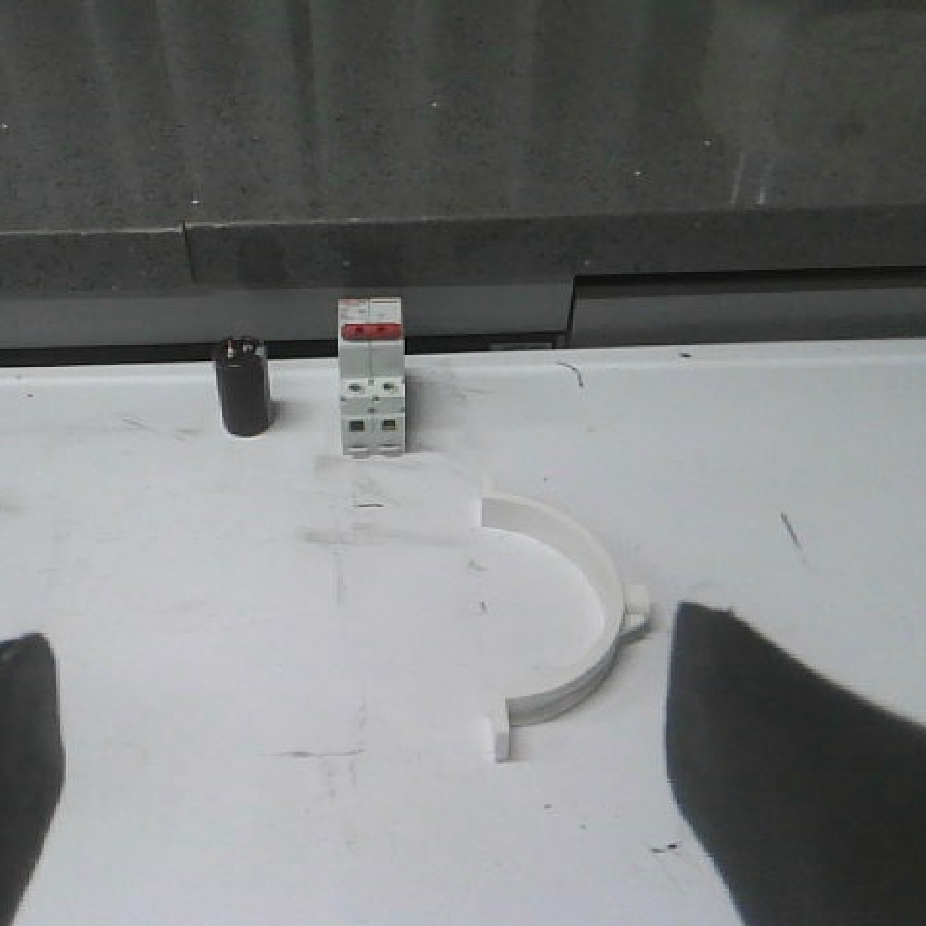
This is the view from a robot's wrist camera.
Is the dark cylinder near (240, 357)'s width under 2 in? Yes
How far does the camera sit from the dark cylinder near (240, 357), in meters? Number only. 0.511
